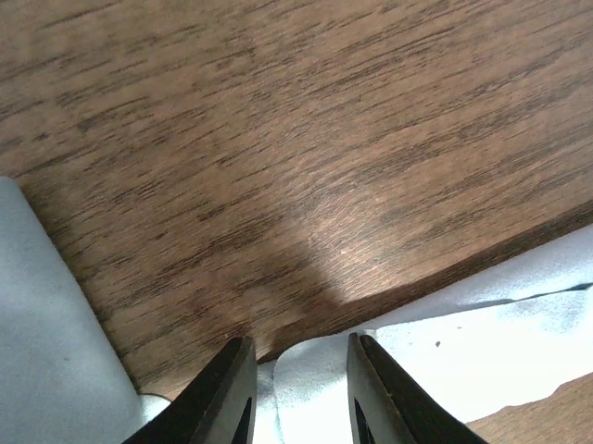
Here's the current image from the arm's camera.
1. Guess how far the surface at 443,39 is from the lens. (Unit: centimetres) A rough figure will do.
Somewhere near 8 centimetres.
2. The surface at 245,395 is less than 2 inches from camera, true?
No.
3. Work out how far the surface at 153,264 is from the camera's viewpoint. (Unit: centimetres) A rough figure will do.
The camera is 8 centimetres from the surface at 153,264.
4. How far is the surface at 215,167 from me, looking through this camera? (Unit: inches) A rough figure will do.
That's 3 inches.
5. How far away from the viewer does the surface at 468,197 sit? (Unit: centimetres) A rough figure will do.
Approximately 10 centimetres.
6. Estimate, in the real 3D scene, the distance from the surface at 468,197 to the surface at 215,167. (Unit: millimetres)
Approximately 66 millimetres.
